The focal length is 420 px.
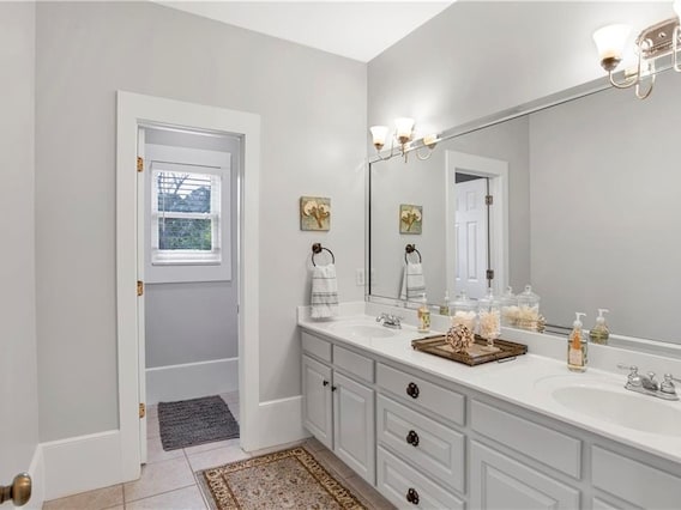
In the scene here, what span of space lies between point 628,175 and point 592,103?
13.6 inches

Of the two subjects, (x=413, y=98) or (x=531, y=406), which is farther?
(x=413, y=98)

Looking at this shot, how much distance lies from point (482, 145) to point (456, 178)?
0.80 ft

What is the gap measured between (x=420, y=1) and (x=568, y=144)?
4.12ft

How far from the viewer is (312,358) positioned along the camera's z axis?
2.71 metres

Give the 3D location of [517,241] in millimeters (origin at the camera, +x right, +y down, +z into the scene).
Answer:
(869, -67, 2033)

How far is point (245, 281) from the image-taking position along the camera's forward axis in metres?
2.66

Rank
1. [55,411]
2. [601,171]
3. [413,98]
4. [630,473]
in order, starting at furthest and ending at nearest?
[413,98], [55,411], [601,171], [630,473]

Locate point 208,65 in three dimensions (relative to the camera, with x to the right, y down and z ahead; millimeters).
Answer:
(-814, -1169, 2568)

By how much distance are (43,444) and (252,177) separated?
1.84 meters

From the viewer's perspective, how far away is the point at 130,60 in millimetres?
2362

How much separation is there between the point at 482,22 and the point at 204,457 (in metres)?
3.01

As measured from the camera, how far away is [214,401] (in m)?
3.60

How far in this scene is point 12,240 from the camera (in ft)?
5.49

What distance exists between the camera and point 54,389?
221 centimetres

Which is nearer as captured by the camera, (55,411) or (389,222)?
(55,411)

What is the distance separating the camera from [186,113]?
2486mm

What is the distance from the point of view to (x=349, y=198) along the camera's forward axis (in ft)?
9.96

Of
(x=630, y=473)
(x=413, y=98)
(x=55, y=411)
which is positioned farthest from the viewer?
(x=413, y=98)

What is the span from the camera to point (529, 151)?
1.96 m

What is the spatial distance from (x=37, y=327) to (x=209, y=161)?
2.05 meters

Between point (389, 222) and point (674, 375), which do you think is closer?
point (674, 375)

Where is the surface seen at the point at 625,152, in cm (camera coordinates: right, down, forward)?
(110, -40, 160)
